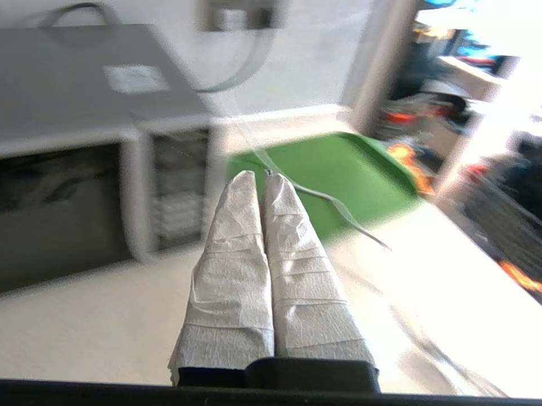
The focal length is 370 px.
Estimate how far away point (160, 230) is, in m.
0.53
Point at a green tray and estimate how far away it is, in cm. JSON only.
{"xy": [340, 162], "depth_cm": 85.0}
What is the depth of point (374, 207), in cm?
76.8
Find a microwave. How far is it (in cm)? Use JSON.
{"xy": [36, 131], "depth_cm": 36.8}
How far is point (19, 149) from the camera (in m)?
0.36
